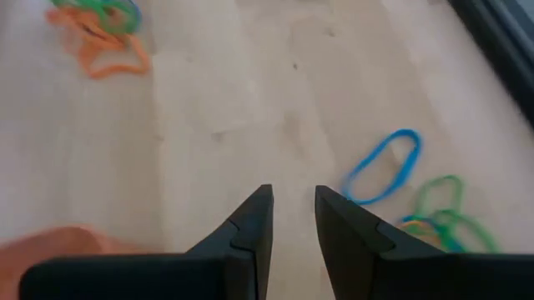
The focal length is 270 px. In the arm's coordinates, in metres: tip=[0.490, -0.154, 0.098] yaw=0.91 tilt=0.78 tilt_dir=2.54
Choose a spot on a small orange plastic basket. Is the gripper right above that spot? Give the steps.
Small orange plastic basket: at (63, 241)
Going straight down, the gripper lands at: (290, 231)
Error right in the image ≈ -0.127 m
Error up in the image ≈ -0.013 m
Image right, in the arm's axes = (cos(yaw), sin(yaw)) = (cos(0.91), sin(0.91)) = (0.614, 0.790)
Image up, in the arm's axes = (-sin(yaw), cos(yaw)) = (-0.790, 0.614)
Move = error right * image right + error up * image up = -0.127 * (0.614, 0.790) + (-0.013) * (-0.790, 0.614) = (-0.068, -0.108) m
New position = tip + move = (0.490, -0.154) + (-0.068, -0.108) = (0.422, -0.262) m
Distance to move = sqrt((-0.068)^2 + (-0.108)^2) = 0.128 m
Lined up (within 0.02 m)? 0.128 >= 0.02, so no
